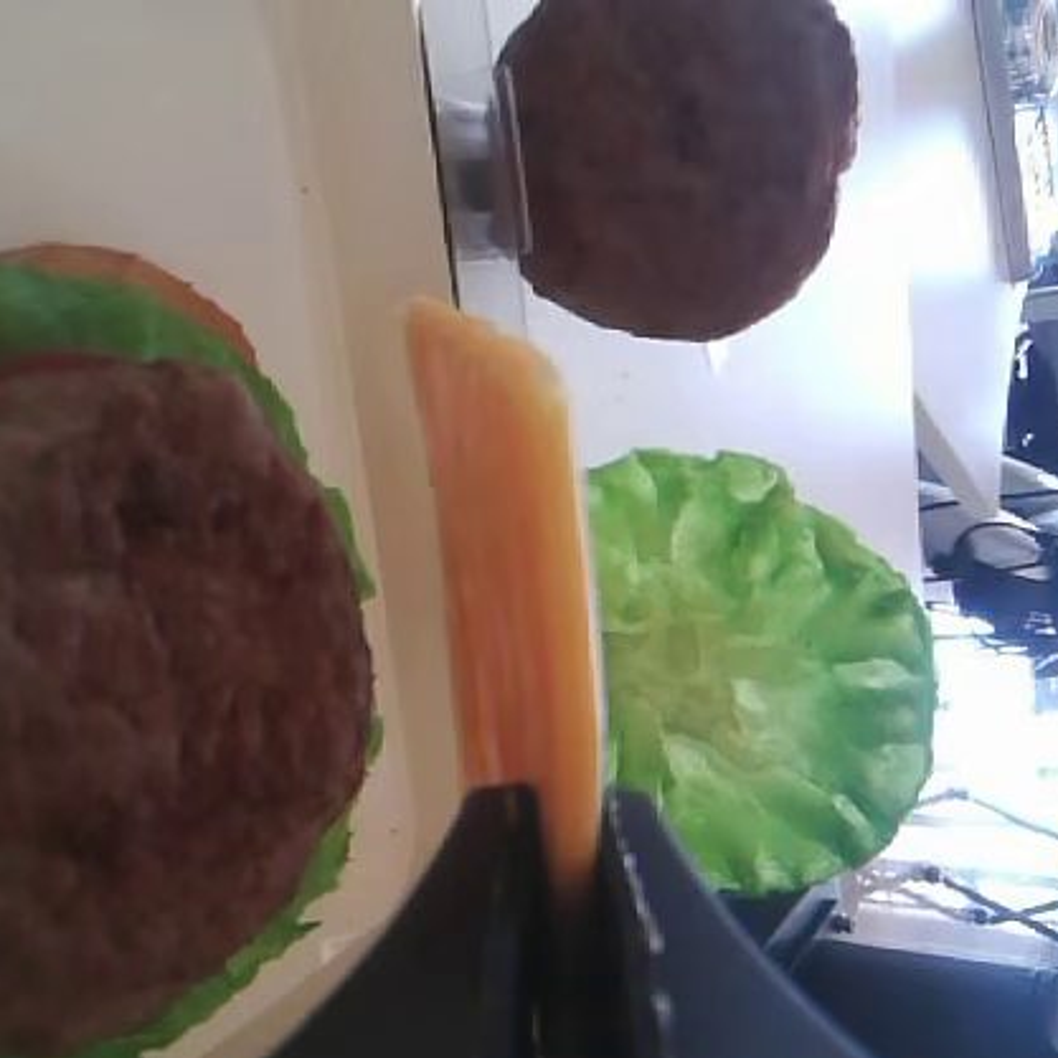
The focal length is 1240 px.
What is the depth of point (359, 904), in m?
0.272
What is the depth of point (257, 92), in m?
0.247
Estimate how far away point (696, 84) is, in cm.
27.3
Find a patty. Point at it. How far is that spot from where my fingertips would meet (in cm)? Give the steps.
Where the fingertips would meet: pixel (561, 842), depth ≈ 12.1 cm
Patty: pixel (67, 711), depth ≈ 15.6 cm
Forward = object depth − fingertip depth = 15.6 − 12.1 = 3.5 cm
Right of the fingertips ≈ -6.2 cm
Down from the fingertips ≈ -0.8 cm
Straight-line distance = √(forward² + right² + down²) = √(3.5² + (-6.2)² + (-0.8)²) = 7.2 cm
